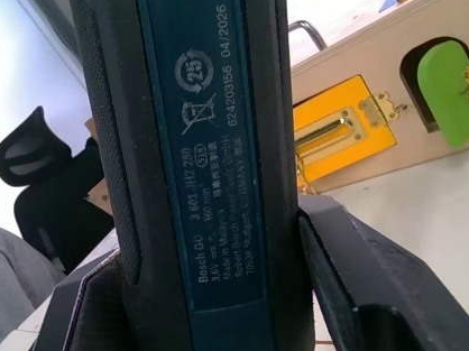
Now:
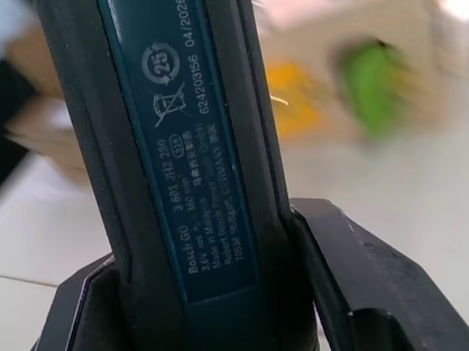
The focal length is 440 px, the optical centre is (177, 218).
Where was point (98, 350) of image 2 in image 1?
on the gripper
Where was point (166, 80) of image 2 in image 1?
moved
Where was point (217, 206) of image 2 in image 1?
moved
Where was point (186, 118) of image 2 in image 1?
moved
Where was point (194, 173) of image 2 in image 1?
moved
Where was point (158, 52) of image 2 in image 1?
moved
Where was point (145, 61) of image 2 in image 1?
moved
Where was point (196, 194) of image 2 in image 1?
moved
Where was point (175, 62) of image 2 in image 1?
moved
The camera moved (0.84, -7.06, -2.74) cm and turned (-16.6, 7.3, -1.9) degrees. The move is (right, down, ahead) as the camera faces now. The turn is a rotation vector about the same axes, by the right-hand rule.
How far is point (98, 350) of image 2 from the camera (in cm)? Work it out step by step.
Match in image 1: it moves with the camera, so can't triangulate
Depth by eye ~ 6.8 cm
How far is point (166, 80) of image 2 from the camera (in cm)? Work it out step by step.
Match in image 1: it moved, so can't triangulate
Depth by eye ~ 6.2 cm
